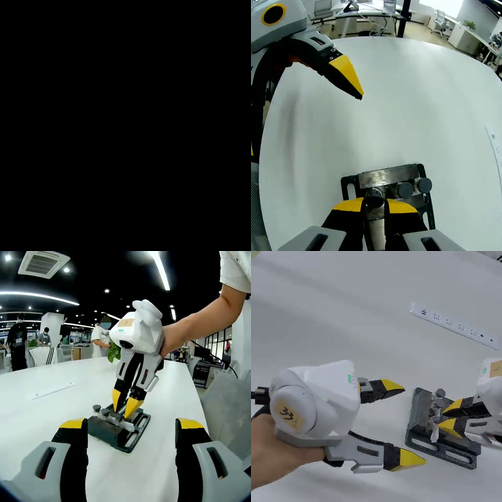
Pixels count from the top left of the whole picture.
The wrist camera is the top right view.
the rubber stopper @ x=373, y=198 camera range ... 11cm
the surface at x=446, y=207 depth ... 17cm
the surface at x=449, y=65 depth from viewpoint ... 40cm
